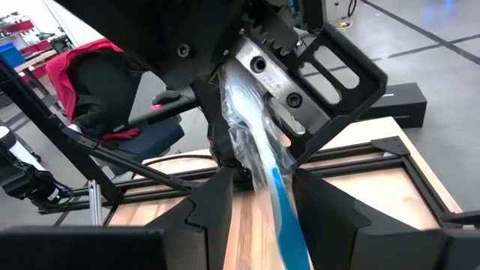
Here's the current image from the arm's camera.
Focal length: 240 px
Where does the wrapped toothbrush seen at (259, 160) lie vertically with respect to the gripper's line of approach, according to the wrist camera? up: 0.9 cm
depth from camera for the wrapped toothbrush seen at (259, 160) 10.4 cm
